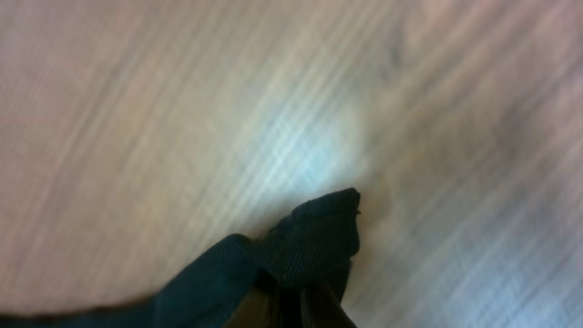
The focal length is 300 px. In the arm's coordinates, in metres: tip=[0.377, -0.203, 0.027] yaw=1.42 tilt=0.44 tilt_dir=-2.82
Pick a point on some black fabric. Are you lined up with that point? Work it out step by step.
Black fabric: pixel (211, 297)
Where the gripper would land: (305, 240)
Offset right in the picture ~ -0.043 m
Offset up in the picture ~ -0.029 m
Picture right, in the arm's axes = (cos(yaw), sin(yaw)) = (cos(1.42), sin(1.42)) = (0.150, 0.989)
Picture up, in the arm's axes = (-sin(yaw), cos(yaw)) = (-0.989, 0.150)
Move = offset right * picture right + offset up * picture up = -0.043 * (0.150, 0.989) + (-0.029) * (-0.989, 0.150) = (0.022, -0.047) m
Target = tip + move = (0.377, -0.203) + (0.022, -0.047) = (0.399, -0.250) m
Distance to move = sqrt(0.022**2 + (-0.047)**2) = 0.052 m
Lined up (within 0.02 m)? 0.052 >= 0.02, so no
